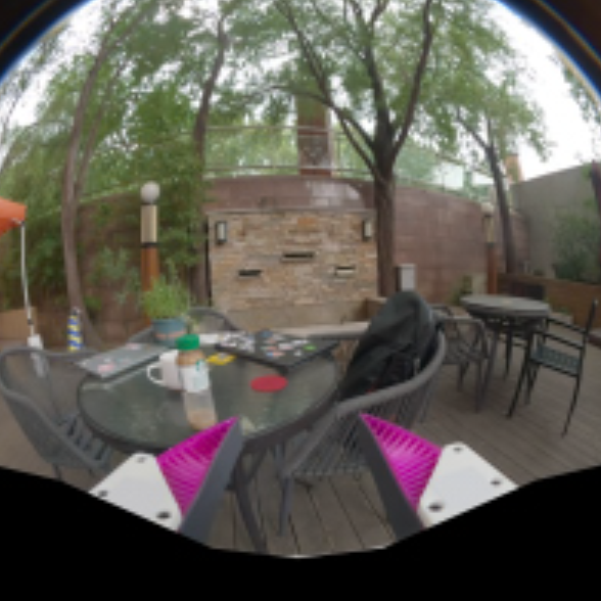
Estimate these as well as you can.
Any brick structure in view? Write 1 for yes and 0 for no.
1
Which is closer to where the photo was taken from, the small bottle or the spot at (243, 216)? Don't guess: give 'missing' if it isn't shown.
small bottle
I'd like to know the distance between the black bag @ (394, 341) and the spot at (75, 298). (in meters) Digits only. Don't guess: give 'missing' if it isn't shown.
3.79
